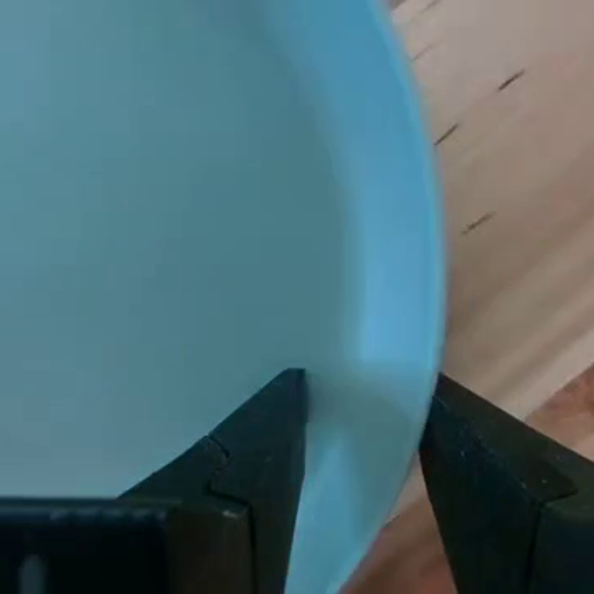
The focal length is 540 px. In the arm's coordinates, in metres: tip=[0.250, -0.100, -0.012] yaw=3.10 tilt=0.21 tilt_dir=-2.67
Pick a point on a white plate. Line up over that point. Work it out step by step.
White plate: at (113, 198)
Where the gripper would land: (366, 394)
Offset right in the picture ~ -0.047 m
Offset up in the picture ~ 0.040 m
Picture right, in the arm's axes = (cos(yaw), sin(yaw)) = (cos(3.10), sin(3.10)) = (-0.999, 0.042)
Picture up, in the arm's axes = (-sin(yaw), cos(yaw)) = (-0.042, -0.999)
Move = offset right * picture right + offset up * picture up = -0.047 * (-0.999, 0.042) + 0.040 * (-0.042, -0.999) = (0.045, -0.042) m
New position = tip + move = (0.250, -0.100) + (0.045, -0.042) = (0.295, -0.142) m
Length of the move = sqrt(0.045**2 + (-0.042)**2) = 0.062 m
Lined up to begin with (within 0.02 m)? 0.062 >= 0.02, so no
